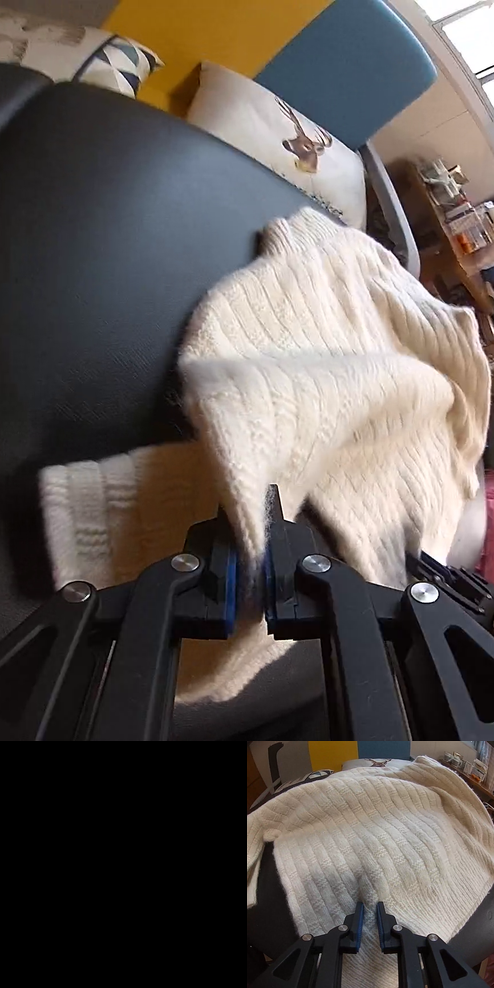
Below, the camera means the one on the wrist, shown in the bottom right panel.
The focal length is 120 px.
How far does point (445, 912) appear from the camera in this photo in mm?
115

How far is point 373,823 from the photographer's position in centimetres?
15.7

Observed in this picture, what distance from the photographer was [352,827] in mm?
154

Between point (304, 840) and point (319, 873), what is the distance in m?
0.063

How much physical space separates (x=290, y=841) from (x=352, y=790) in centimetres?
12.0

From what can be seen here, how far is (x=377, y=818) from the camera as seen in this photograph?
0.161 meters

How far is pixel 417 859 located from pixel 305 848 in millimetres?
142

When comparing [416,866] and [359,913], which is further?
[416,866]

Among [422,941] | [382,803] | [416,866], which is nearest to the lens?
[422,941]

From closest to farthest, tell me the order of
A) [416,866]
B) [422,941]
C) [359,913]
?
1. [422,941]
2. [359,913]
3. [416,866]

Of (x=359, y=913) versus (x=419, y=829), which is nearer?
(x=359, y=913)

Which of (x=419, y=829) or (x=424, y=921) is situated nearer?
(x=424, y=921)

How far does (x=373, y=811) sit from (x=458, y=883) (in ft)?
0.528

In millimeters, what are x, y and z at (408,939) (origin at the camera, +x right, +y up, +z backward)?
(24, -47, -60)

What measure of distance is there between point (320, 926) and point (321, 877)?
0.054 m

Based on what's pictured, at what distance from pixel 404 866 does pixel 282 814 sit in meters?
0.193

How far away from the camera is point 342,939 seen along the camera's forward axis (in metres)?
0.064

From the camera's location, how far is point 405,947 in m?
0.053

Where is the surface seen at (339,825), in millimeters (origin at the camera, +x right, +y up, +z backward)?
(-43, 56, -155)

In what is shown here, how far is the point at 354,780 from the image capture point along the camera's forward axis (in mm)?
143

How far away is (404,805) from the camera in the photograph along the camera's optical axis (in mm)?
166

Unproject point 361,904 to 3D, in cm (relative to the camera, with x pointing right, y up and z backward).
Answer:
(-0.8, -3.8, -10.7)

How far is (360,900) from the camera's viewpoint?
0.113 meters
